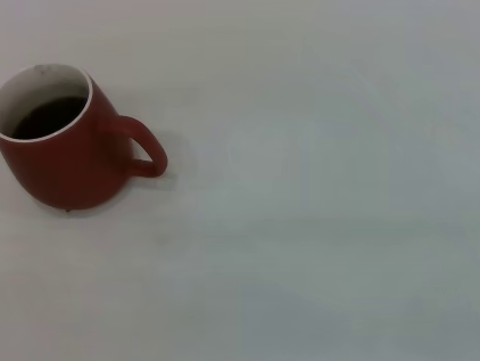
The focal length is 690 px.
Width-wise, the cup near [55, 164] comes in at 9 centimeters.
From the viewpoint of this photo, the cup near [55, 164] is 51 centimeters away.
